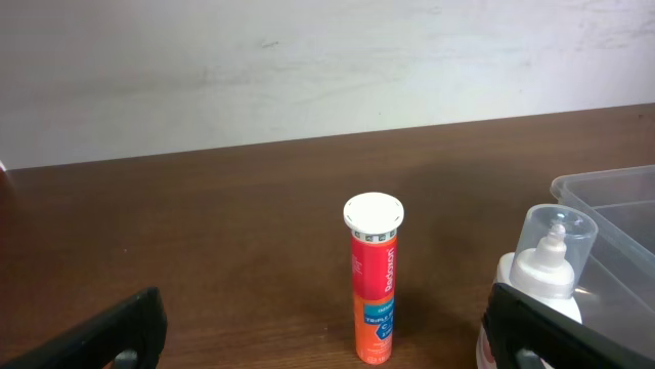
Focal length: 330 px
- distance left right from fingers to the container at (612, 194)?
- Right: 23.0 cm
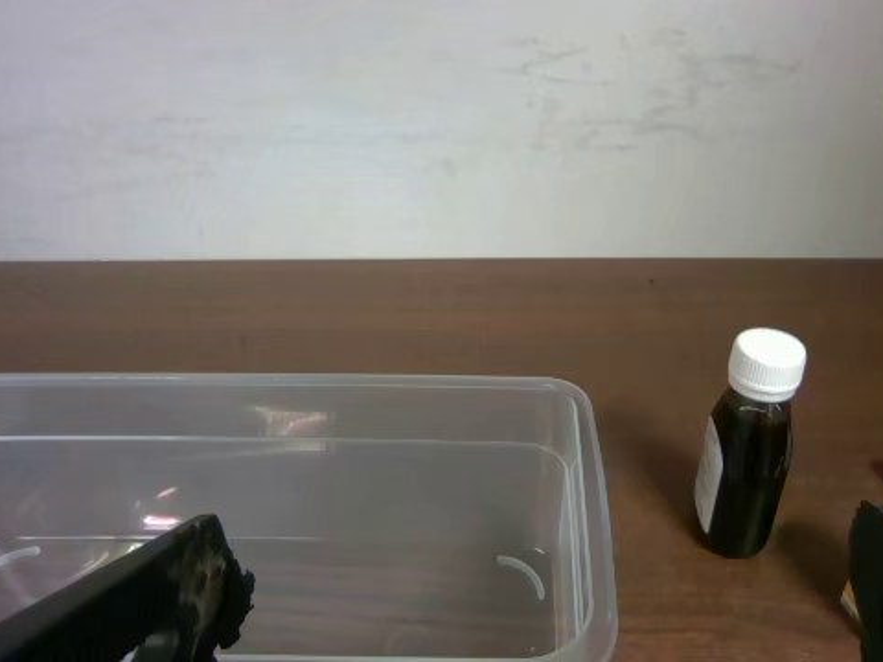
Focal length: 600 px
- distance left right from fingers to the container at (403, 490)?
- Left: 5.6 cm
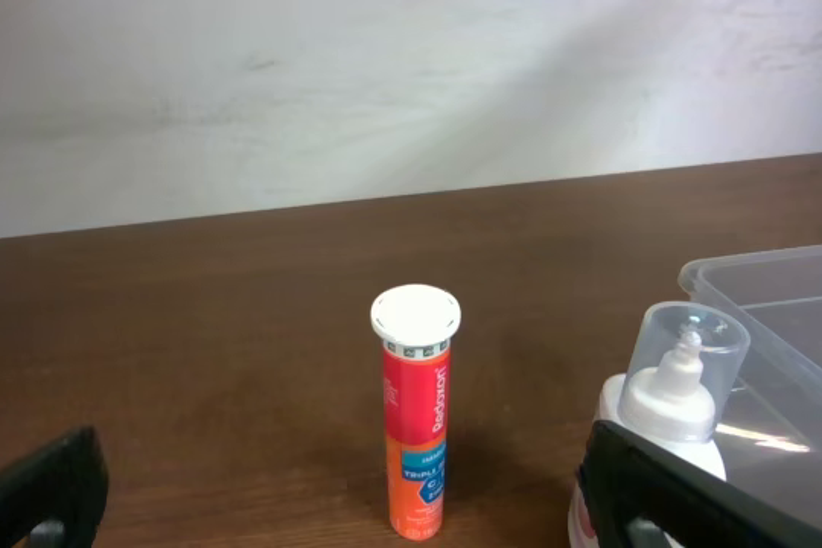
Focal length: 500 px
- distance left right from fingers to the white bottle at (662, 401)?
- Right: 12.0 cm
